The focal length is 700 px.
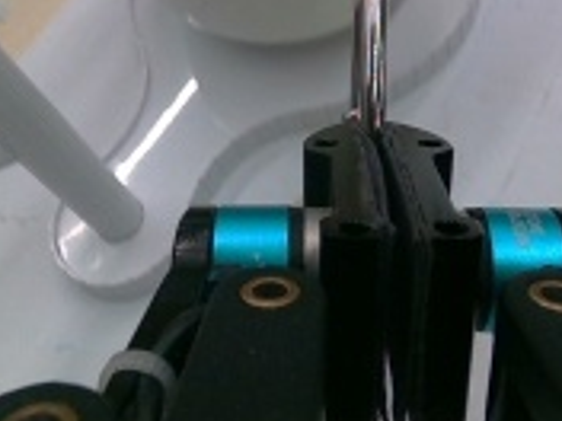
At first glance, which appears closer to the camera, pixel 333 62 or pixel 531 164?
pixel 531 164

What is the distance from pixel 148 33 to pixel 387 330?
263 mm

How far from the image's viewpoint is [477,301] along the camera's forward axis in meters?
0.08

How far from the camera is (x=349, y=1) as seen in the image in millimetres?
249

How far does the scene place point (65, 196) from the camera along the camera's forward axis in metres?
0.24

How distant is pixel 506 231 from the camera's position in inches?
3.31

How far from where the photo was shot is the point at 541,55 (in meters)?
0.29

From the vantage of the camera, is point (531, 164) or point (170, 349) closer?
point (170, 349)

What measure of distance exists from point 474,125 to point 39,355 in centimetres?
19.4

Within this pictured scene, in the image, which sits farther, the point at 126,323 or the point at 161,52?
the point at 161,52

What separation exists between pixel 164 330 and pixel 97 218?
0.20 meters

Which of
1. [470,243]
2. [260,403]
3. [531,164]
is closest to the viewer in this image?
[260,403]

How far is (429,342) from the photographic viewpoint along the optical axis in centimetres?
8.1

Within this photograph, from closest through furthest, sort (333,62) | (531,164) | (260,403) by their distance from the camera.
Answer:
1. (260,403)
2. (531,164)
3. (333,62)

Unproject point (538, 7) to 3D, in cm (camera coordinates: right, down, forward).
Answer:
(11.4, -9.0, 29.7)

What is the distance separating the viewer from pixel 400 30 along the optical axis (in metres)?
0.29

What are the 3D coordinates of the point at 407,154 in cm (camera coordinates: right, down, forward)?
(1.9, -0.9, 10.5)

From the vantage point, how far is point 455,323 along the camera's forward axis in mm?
81

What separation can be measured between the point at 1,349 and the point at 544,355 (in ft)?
0.85

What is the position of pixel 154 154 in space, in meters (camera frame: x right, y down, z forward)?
(-0.052, -0.024, 0.289)

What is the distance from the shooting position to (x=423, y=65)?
0.29 metres
